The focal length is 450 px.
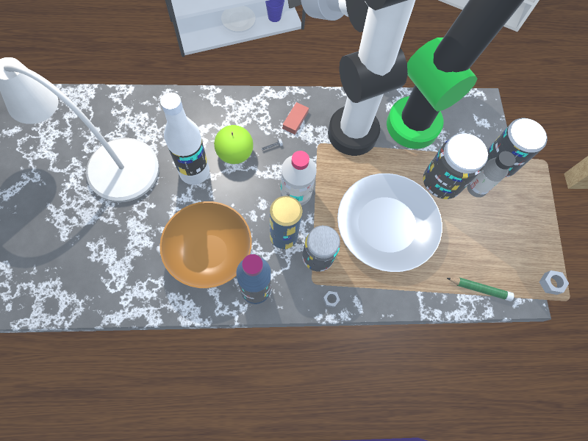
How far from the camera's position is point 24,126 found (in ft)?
2.97

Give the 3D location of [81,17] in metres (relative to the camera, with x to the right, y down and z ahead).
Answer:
(-1.043, -0.996, 2.195)

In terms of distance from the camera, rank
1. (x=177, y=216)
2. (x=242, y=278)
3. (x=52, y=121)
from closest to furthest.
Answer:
(x=242, y=278) → (x=177, y=216) → (x=52, y=121)

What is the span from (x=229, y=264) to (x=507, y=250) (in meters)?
0.53

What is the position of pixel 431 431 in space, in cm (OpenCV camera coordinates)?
(49.3, 75.7, 160.9)

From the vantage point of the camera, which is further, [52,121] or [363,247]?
[52,121]

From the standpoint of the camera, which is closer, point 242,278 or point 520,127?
point 242,278

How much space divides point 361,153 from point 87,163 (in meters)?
0.54

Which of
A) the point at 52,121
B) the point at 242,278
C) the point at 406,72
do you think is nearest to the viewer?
the point at 242,278

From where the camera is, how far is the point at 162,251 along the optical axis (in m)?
0.77

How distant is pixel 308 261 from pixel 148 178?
346 millimetres

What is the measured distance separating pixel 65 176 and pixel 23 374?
1.11m

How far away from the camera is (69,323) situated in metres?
0.78

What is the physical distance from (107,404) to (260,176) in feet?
3.85

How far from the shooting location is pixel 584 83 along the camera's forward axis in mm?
2210

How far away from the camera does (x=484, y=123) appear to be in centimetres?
96.7

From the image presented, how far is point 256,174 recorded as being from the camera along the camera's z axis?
35.24 inches

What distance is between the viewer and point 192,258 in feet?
2.70

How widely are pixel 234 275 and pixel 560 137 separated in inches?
76.73

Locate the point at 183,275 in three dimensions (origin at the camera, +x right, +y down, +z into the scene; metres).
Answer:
(-0.195, 0.097, 0.791)

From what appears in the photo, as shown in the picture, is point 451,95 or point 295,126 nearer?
point 451,95

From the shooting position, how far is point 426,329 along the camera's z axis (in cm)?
173.8

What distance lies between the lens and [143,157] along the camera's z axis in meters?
0.88
